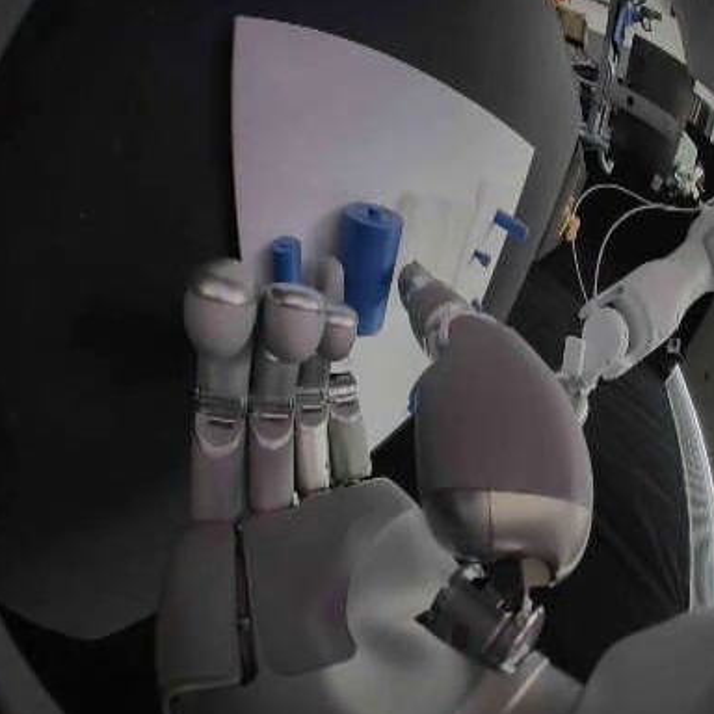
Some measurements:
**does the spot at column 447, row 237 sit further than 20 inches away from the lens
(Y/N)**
N.

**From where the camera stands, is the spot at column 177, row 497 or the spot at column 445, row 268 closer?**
The spot at column 177, row 497.

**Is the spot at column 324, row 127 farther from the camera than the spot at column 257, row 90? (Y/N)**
Y.

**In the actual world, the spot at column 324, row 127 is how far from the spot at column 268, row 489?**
5.0 inches.

